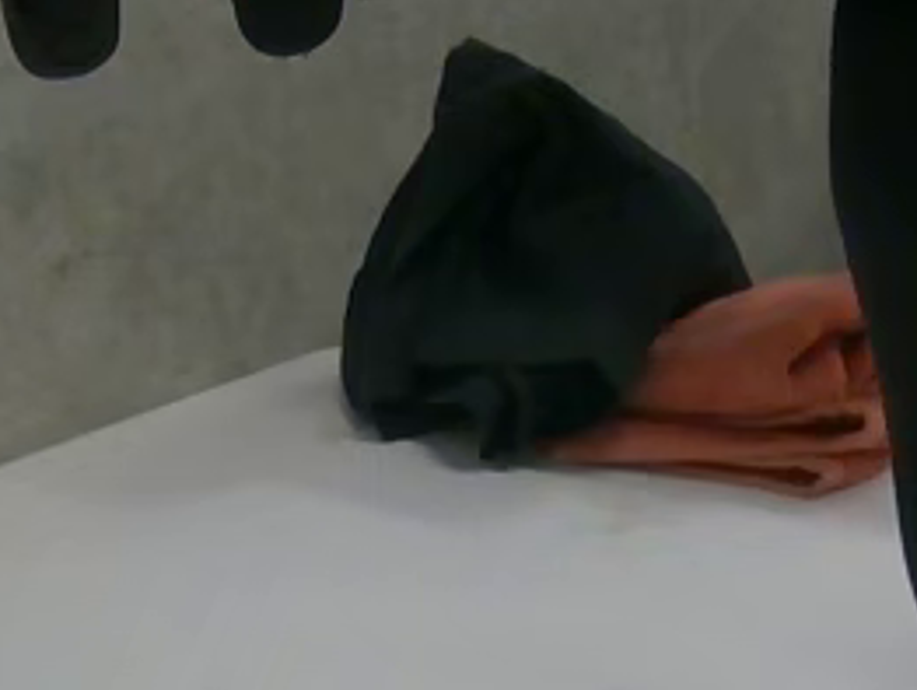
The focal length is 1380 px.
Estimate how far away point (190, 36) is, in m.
0.887
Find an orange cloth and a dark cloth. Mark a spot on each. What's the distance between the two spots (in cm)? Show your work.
Orange cloth: at (757, 390), depth ≈ 61.9 cm
Dark cloth: at (540, 243), depth ≈ 71.9 cm
Gap in the image plane ≈ 11.9 cm
Depth gap = 71.9 − 61.9 = 10.0 cm
Distance = √(gap in the image plane² + depth gap²) = √(11.9² + 10.0²) = 15.5 cm
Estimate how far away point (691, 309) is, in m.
0.700
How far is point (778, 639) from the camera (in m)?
0.505
